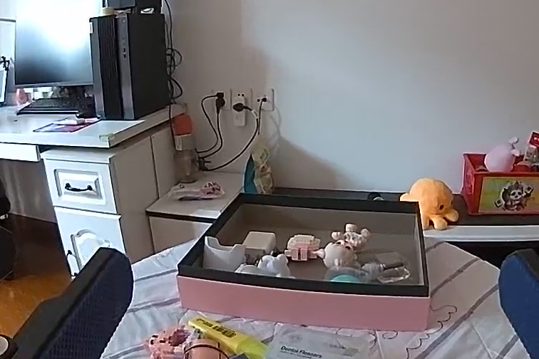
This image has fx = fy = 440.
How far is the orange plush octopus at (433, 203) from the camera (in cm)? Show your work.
True span ≈ 18.8 cm
Opposite edges: (414, 181), (451, 224)
Apparent span = sqrt((451 - 414)^2 + (224 - 181)^2) = 57 px
Depth = focal length * true span / apparent span = 440 * 18.8 / 57 = 145.1 cm
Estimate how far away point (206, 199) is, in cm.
148.4
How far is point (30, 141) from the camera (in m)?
1.283
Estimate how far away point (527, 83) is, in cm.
152.4
